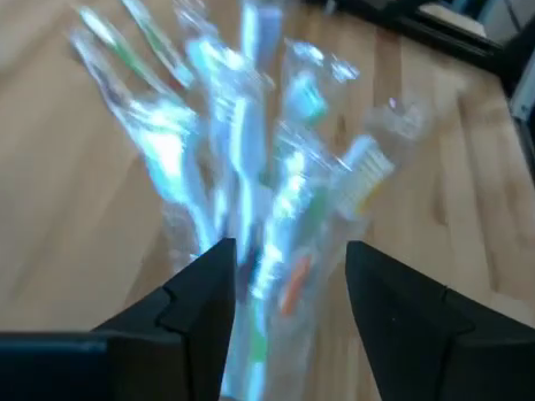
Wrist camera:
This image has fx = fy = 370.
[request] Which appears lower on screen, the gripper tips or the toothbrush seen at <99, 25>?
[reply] The gripper tips
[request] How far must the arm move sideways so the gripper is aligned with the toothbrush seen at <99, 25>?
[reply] 19.0 cm left
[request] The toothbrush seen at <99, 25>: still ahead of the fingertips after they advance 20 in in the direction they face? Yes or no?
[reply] No
